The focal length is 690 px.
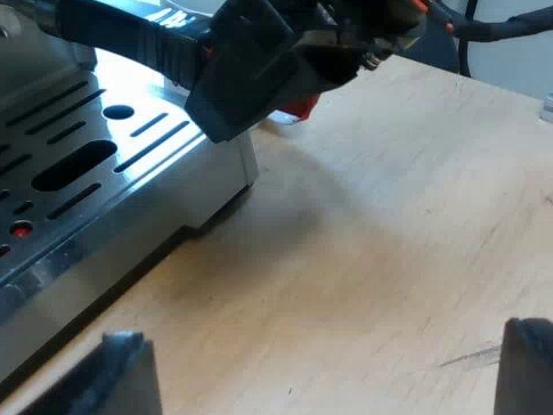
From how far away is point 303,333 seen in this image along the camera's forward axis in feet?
1.220

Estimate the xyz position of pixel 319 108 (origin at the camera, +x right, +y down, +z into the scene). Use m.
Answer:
(0.036, -0.081, 0.567)

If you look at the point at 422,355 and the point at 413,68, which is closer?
the point at 422,355

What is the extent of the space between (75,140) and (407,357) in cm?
22.1

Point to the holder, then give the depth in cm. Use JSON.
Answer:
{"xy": [115, 21], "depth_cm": 28.9}

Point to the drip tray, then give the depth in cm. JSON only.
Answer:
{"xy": [48, 196], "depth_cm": 35.8}

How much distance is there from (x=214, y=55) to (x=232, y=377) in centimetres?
16.5

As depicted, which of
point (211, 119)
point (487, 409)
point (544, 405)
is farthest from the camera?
point (487, 409)

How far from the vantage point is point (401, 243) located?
1.437ft

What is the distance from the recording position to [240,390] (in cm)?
33.9

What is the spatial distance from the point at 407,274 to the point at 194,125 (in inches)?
6.19

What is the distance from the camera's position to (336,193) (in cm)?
47.6

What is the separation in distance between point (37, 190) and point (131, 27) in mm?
118

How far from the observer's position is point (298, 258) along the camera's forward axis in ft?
1.378

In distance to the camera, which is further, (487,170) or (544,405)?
(487,170)

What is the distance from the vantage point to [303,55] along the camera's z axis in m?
0.248

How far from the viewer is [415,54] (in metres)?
1.040

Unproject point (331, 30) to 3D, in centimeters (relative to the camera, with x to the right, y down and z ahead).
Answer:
(2.0, -6.5, 25.7)

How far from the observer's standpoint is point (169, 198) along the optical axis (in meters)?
0.382
